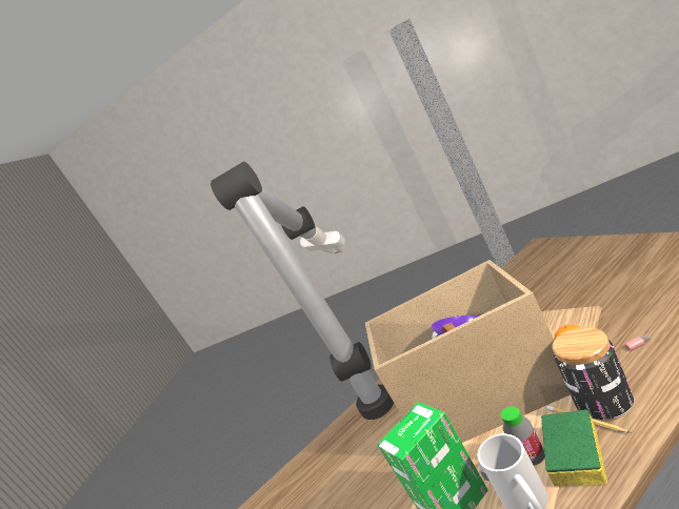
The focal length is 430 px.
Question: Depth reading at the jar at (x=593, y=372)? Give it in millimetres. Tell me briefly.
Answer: Around 666 millimetres.

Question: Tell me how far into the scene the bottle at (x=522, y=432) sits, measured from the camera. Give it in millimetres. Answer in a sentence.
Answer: Its depth is about 672 millimetres.

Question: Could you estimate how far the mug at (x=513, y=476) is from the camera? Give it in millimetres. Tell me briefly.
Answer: 595 millimetres from the camera.

